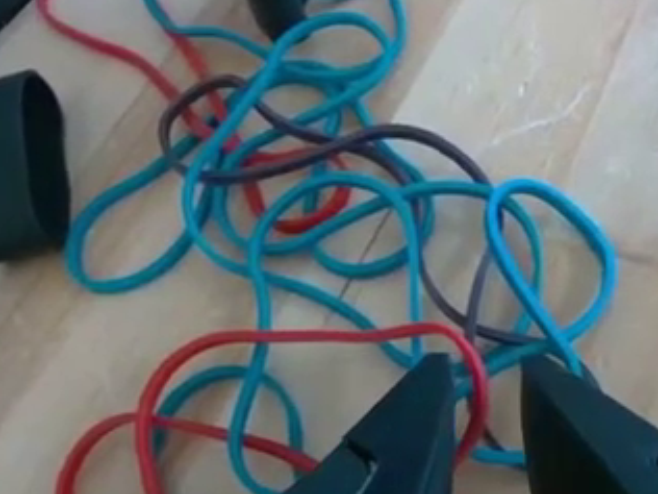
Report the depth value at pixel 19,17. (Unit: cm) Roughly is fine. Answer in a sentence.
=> Pixel 19,17 sits 23 centimeters from the camera.
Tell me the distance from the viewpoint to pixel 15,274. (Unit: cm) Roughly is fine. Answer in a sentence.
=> The depth of pixel 15,274 is 17 centimeters.
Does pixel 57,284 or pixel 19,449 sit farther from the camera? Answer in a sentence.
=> Between pixel 57,284 and pixel 19,449, the greater distance from the camera belongs to pixel 57,284.
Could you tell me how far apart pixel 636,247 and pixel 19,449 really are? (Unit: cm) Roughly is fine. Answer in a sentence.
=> The distance from pixel 636,247 to pixel 19,449 is 13 centimeters.
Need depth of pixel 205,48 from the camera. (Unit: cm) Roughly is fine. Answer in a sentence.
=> The z-distance from the camera to pixel 205,48 is 20 centimeters.
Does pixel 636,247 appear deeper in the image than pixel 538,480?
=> Yes.
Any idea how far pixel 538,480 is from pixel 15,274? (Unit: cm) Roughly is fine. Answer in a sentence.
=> The distance from pixel 538,480 to pixel 15,274 is 13 centimeters.
